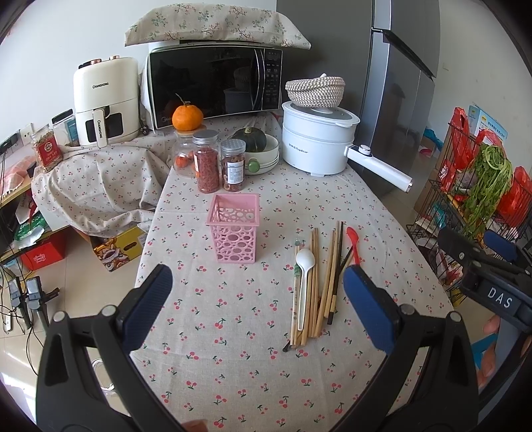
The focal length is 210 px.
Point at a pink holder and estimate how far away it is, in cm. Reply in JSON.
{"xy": [231, 240], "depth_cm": 31.3}
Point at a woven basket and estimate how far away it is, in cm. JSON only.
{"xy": [320, 92], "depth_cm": 45.8}
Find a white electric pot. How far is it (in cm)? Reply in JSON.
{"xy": [318, 137], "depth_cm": 49.3}
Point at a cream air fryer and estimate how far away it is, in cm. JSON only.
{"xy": [106, 87], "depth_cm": 39.7}
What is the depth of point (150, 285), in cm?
8.3
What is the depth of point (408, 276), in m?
0.313
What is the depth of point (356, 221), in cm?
44.5
